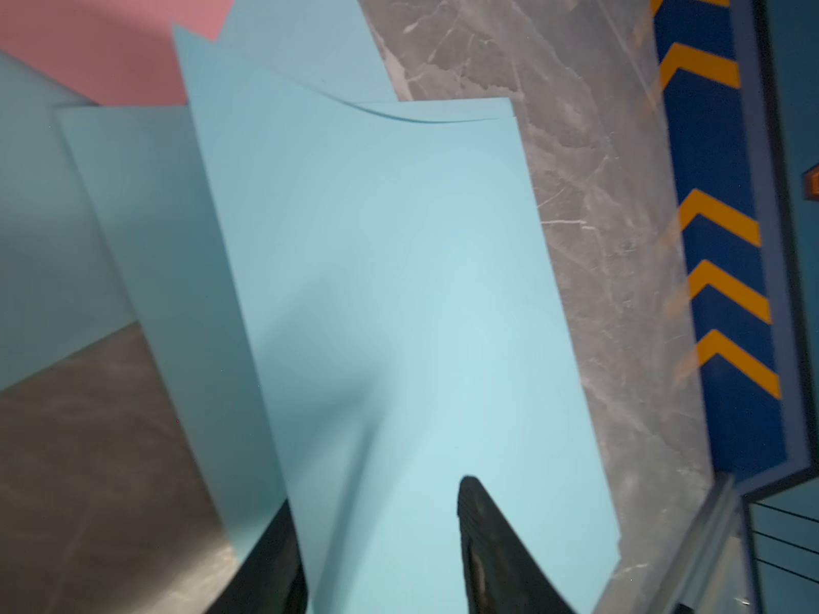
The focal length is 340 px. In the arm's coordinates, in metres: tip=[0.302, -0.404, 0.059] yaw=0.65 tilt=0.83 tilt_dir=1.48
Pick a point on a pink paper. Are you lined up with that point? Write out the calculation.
Pink paper: pixel (99, 45)
Where the gripper would land, going straight down: (329, 458)
Error right in the image ≈ -0.072 m
Error up in the image ≈ 0.117 m
Image right, in the arm's axes = (cos(yaw), sin(yaw)) = (cos(0.65), sin(0.65)) = (0.796, 0.605)
Image up, in the arm's axes = (-sin(yaw), cos(yaw)) = (-0.605, 0.796)
Move = error right × image right + error up × image up = -0.072 × (0.796, 0.605) + 0.117 × (-0.605, 0.796) = (-0.128, 0.050) m
New position = tip + move = (0.302, -0.404) + (-0.128, 0.050) = (0.174, -0.354) m
Length of the move = √((-0.128)² + 0.050²) = 0.137 m
Lined up (within 0.02 m)? 0.137 ≥ 0.02, so no
